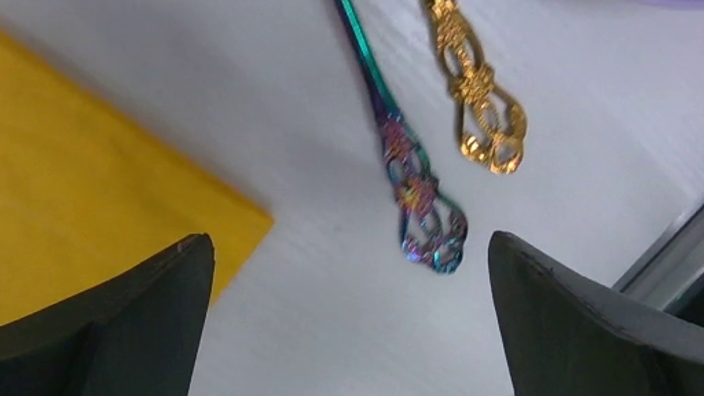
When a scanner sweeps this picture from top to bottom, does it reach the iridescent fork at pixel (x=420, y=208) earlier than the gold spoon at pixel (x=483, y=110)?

no

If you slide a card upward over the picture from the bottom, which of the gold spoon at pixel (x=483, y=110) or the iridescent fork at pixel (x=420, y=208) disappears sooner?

the iridescent fork

